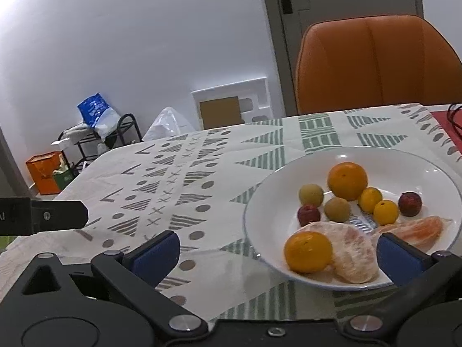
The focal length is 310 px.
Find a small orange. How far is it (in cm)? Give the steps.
Location: (346, 179)
Opposite edges: (328, 173), (366, 187)
Apparent span = √((366 − 328)² + (187 − 173)²) = 40 px
Physical span ≈ 4.3 cm
Depth = focal length × physical span ÷ apparent span = 310 × 4.3 ÷ 40 = 33.3 cm
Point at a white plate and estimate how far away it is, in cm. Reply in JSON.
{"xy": [395, 171], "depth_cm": 32.6}
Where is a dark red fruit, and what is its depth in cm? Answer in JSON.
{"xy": [408, 201], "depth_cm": 28.1}
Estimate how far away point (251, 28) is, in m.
1.617
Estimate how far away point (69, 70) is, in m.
1.765
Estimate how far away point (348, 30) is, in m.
0.769
